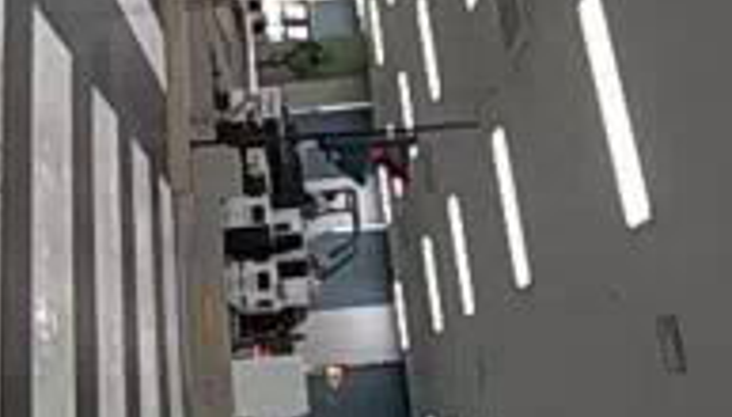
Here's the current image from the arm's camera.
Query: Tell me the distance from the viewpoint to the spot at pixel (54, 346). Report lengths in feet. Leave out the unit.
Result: 10.6
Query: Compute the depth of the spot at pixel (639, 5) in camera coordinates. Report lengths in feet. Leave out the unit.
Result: 13.3
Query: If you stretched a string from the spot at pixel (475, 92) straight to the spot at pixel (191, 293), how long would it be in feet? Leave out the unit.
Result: 9.9
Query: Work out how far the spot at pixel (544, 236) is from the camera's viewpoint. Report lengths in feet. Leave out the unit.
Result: 19.8
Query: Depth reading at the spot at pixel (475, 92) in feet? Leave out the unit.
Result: 24.3
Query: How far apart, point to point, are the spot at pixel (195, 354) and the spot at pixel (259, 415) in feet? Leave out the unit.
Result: 6.9
